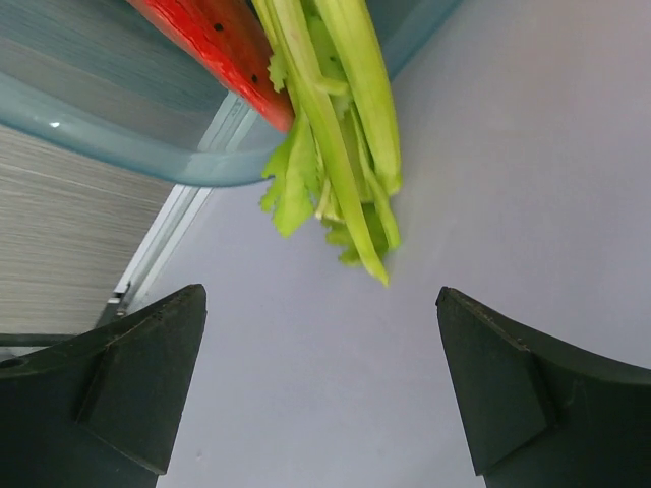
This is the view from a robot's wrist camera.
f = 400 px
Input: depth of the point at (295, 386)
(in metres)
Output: The point at (295, 386) sits 0.246 m from the camera.
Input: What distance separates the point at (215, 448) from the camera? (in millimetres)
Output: The point at (215, 448) has a depth from the camera of 291 mm.
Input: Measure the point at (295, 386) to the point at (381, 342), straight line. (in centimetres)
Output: The point at (295, 386) and the point at (381, 342) sit about 7.1 cm from each other.
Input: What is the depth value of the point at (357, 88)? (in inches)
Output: The depth of the point at (357, 88) is 7.1 in.
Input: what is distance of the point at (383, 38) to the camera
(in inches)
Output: Seen from the camera, the point at (383, 38) lies at a depth of 8.0 in.
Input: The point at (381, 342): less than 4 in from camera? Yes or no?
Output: No
